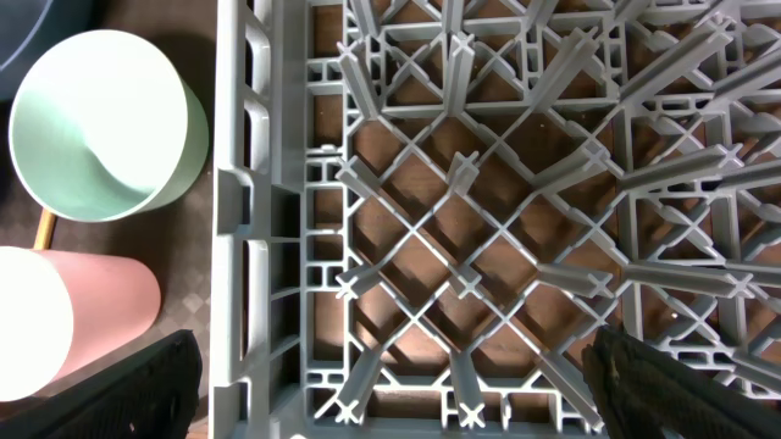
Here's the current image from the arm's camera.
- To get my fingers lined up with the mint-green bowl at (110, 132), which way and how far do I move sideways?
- Left by 20cm.
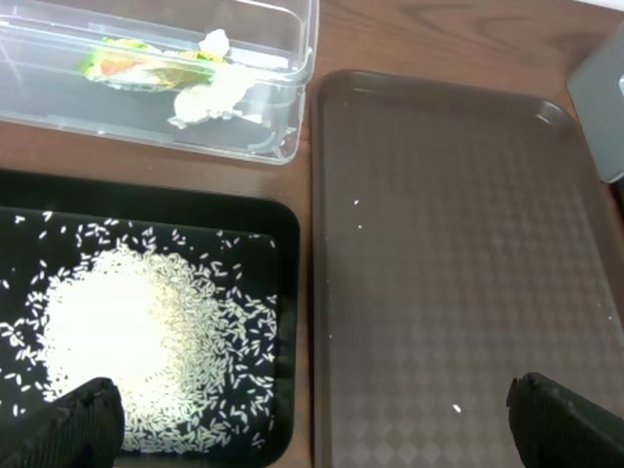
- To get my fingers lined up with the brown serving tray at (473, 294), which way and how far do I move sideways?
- Right by 14cm.
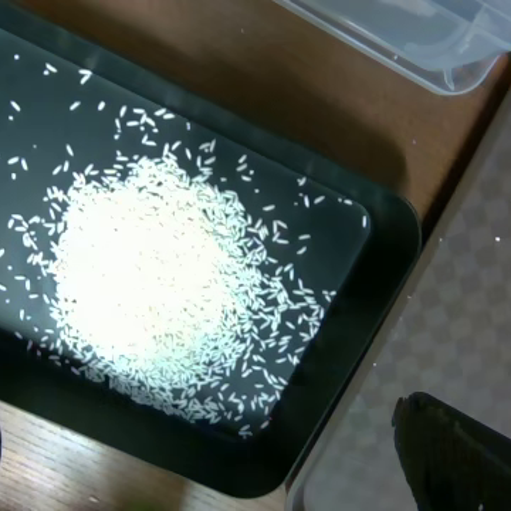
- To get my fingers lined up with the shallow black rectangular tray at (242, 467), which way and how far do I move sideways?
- Right by 3cm.
